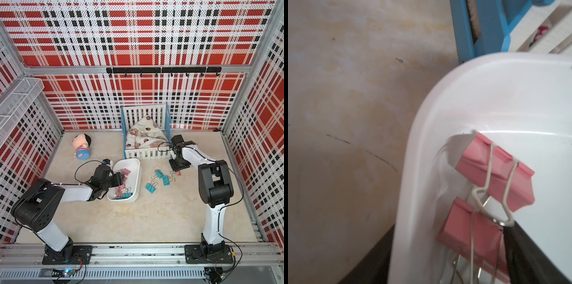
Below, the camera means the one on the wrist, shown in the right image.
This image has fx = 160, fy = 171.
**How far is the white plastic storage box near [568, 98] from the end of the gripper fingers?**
11.6 centimetres, roughly.

